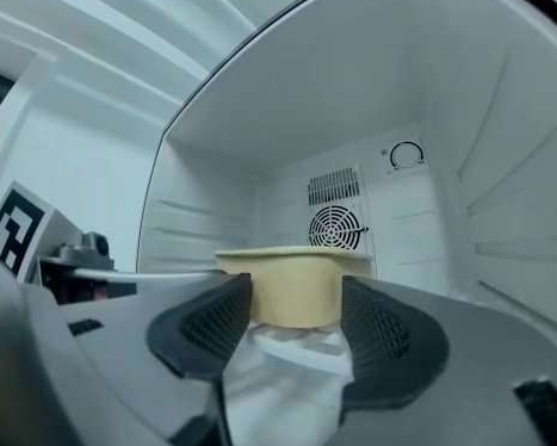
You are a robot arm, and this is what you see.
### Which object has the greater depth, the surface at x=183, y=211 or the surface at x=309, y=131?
Probably the surface at x=183, y=211.

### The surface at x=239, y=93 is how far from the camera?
Roughly 17.2 cm.

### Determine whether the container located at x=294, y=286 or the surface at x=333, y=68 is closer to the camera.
The closer one is the container located at x=294, y=286.

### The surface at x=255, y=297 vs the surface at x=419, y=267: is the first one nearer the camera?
Yep

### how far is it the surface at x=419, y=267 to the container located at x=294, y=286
Roughly 18.6 cm.

